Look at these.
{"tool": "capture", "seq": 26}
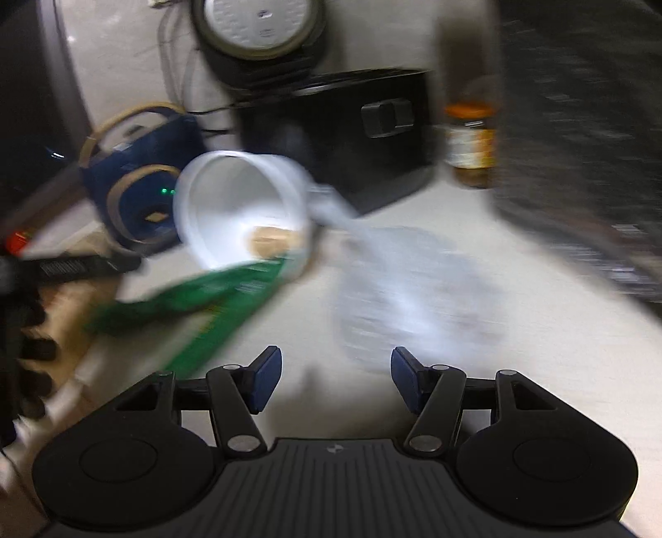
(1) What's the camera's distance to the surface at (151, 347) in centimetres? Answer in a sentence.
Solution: From where the picture was taken, the surface at (151, 347) is about 27.9 centimeters away.
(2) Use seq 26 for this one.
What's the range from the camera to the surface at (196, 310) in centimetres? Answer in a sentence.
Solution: Relative to the camera, the surface at (196, 310) sits at a depth of 30.1 centimeters.
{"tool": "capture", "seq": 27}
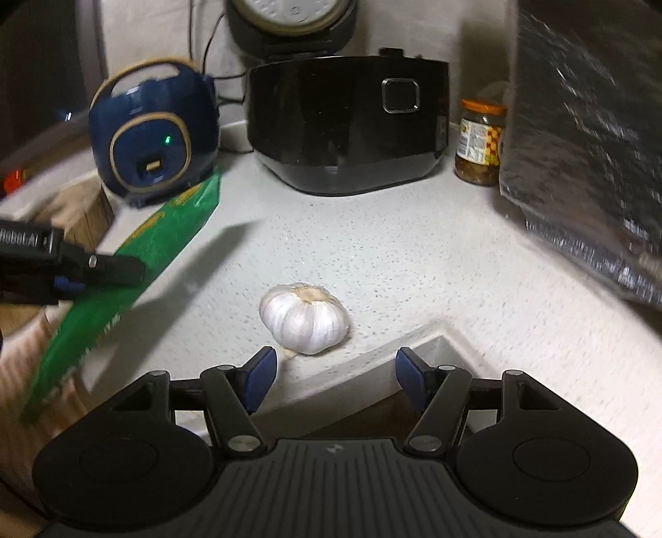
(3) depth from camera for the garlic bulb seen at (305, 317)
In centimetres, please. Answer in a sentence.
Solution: The garlic bulb seen at (305, 317) has a depth from the camera of 17.9 centimeters.
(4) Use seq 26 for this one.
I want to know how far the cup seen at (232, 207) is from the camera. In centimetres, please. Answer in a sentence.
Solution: Along the camera's viewing axis, the cup seen at (232, 207) is 34.1 centimeters out.
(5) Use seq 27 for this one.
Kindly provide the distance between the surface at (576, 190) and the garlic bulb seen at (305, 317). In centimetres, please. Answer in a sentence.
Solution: The estimated distance from the garlic bulb seen at (305, 317) to the surface at (576, 190) is 24.7 centimeters.
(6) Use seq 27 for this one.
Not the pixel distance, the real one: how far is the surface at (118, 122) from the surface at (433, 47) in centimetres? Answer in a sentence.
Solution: Between the surface at (118, 122) and the surface at (433, 47), the distance is 51.9 centimeters.
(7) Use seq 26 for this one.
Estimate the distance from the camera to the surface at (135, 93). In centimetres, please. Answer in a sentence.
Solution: The surface at (135, 93) lies at roughly 43.0 centimeters from the camera.
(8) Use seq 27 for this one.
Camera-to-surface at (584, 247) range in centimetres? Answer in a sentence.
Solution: The surface at (584, 247) sits 20.8 centimeters from the camera.
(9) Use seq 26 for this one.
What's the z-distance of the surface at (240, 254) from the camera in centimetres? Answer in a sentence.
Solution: The range from the camera to the surface at (240, 254) is 35.6 centimeters.
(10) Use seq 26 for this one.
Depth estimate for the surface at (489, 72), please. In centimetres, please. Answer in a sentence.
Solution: By my estimate, the surface at (489, 72) is 34.6 centimeters from the camera.
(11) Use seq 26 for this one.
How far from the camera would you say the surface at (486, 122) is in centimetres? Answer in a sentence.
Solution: The distance from the camera to the surface at (486, 122) is 32.2 centimeters.
